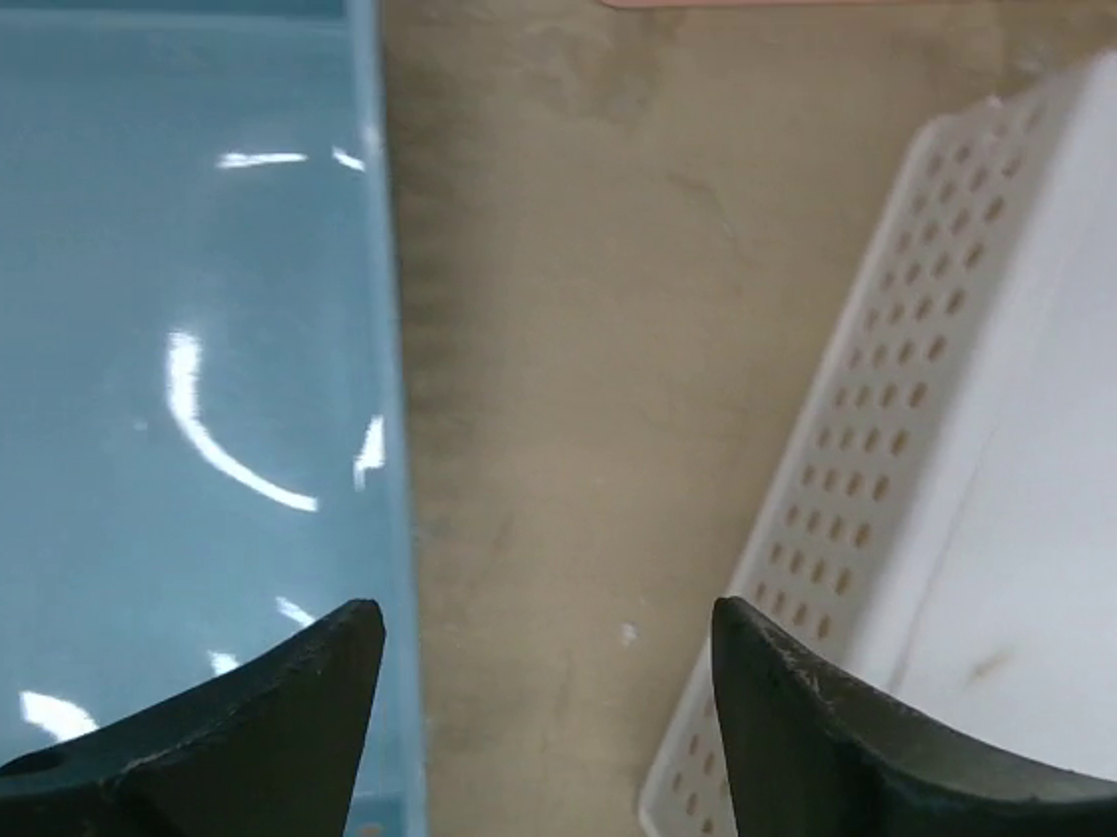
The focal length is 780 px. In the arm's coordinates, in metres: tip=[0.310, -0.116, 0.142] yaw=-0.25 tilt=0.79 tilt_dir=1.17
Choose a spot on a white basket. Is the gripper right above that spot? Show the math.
White basket: pixel (984, 533)
Spot straight below the gripper: (507, 536)
Error right in the image ≈ 0.123 m
Error up in the image ≈ 0.009 m
Image right, in the arm's axes = (cos(yaw), sin(yaw)) = (cos(-0.25), sin(-0.25)) = (0.969, -0.247)
Image up, in the arm's axes = (-sin(yaw), cos(yaw)) = (0.247, 0.969)
Move = error right × image right + error up × image up = 0.123 × (0.969, -0.247) + 0.009 × (0.247, 0.969) = (0.121, -0.022) m
New position = tip + move = (0.310, -0.116) + (0.121, -0.022) = (0.431, -0.138) m
Distance to move = √(0.121² + (-0.022)²) = 0.123 m
Lined up (within 0.02 m)? 0.123 ≥ 0.02, so no
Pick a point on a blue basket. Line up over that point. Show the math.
Blue basket: pixel (172, 477)
Spot straight below the gripper: (507, 536)
Error right in the image ≈ -0.112 m
Error up in the image ≈ 0.022 m
Image right, in the arm's axes = (cos(yaw), sin(yaw)) = (cos(-0.25), sin(-0.25)) = (0.969, -0.247)
Image up, in the arm's axes = (-sin(yaw), cos(yaw)) = (0.247, 0.969)
Move = error right × image right + error up × image up = -0.112 × (0.969, -0.247) + 0.022 × (0.247, 0.969) = (-0.103, 0.049) m
New position = tip + move = (0.310, -0.116) + (-0.103, 0.049) = (0.207, -0.067) m
Distance to move = √((-0.103)² + 0.049²) = 0.114 m
Lined up to begin with (within 0.02 m)? 0.114 ≥ 0.02, so no
